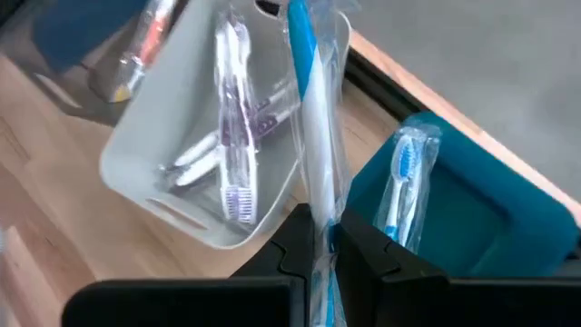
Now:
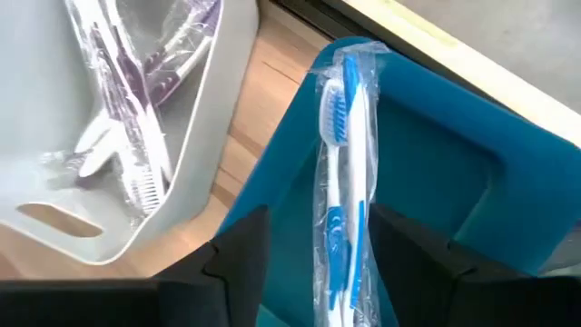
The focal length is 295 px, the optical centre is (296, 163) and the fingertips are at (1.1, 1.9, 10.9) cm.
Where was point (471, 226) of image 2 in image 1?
[486, 263]
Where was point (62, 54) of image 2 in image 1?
[188, 93]
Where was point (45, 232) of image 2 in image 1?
[174, 219]
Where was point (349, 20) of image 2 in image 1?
[411, 104]
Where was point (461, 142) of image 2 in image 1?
[482, 200]
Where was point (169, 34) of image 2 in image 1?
[274, 91]
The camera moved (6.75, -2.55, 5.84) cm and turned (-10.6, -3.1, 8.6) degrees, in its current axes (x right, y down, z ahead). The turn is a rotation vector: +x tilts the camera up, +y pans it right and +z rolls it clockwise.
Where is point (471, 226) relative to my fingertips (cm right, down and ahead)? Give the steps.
In image 1: (486, 263)
Lens distortion: small
With the camera's turn undone = (486, 263) rotated by (10.6, 3.1, -8.6) degrees = (511, 178)
Disparity in y = 178 - 226 = -48 px
Pixels from centre = 178 - 163 = 15 px
Depth = (focal length * move down - pixels from centre * move ahead) / disparity = (295 * (-2.55) - 15 * 5.84) / (-48) = (-752.25 - 87.6) / (-48) = -839.85 / (-48) = 17.5 cm
Right of the camera = (x - centre x) * depth / focal length = (471 - 296) * 17.5 / 295 = 10.4 cm
Down from the camera = (y - centre y) * depth / focal length = (226 - 163) * 17.5 / 295 = 3.7 cm
From the fingertips = (right, down, depth) - fingertips = (10.4, 3.7, 17.5) - (1.1, 1.9, 10.9) = (9.3, 1.8, 6.6) cm
Between the fingers? no
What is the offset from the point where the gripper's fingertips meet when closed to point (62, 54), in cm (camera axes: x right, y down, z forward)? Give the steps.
In image 1: (188, 93)
Lens distortion: small
With the camera's turn undone = (188, 93) rotated by (10.6, 3.1, -8.6) degrees = (186, 51)
Disparity in x = 186 - 62 = 124 px
Pixels from centre = 186 - 296 = -110 px
Depth = (focal length * move right - pixels from centre * move ahead) / disparity = (295 * 6.75 - (-110) * 5.84) / 124 = (1991.25 - (-642.4)) / 124 = 2633.65 / 124 = 21.2 cm
Right of the camera ≈ -17.1 cm
Down from the camera ≈ -8.0 cm
From the fingertips = (right, down, depth) - fingertips = (-17.1, -8.0, 21.2) - (1.1, 1.9, 10.9) = (-18.2, -9.9, 10.3) cm
Between the fingers? no
